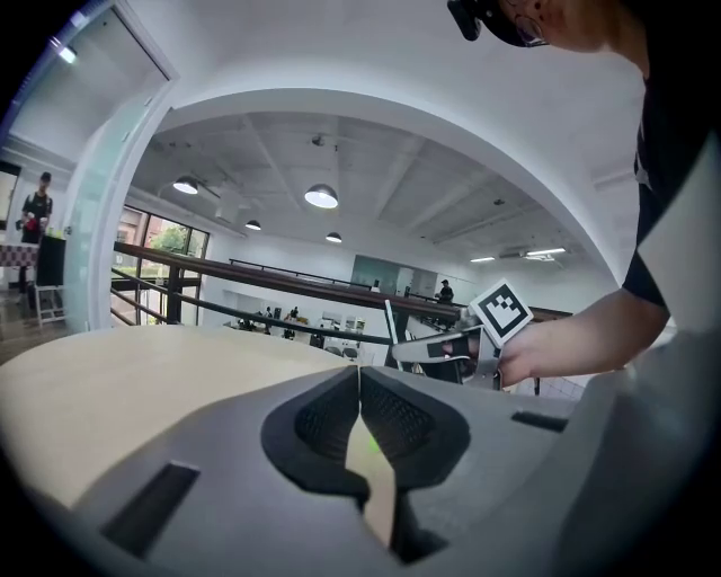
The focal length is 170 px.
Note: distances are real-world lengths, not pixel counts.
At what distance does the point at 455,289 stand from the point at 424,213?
3.840 metres

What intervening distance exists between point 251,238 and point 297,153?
4.674m

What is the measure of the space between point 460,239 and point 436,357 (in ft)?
23.741

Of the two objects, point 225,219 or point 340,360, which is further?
point 225,219

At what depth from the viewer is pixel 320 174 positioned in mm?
4017

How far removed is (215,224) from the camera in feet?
15.325

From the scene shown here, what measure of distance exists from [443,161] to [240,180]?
5.546 metres

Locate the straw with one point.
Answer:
(390, 320)

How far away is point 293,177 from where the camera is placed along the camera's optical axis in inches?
167.63

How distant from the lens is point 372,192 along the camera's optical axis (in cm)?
474.0

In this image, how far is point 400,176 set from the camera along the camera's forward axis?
140.43 inches

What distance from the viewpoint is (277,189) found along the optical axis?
15.778ft

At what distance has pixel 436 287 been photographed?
698.5 centimetres

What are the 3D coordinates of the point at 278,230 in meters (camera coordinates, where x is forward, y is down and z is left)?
(6.491, -2.311, 3.324)

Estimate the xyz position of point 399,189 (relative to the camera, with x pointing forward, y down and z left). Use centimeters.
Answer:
(430.8, -268.6, -112.1)

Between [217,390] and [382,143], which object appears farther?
[382,143]

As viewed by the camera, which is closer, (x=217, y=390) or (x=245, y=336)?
(x=217, y=390)

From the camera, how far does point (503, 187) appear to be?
2762mm
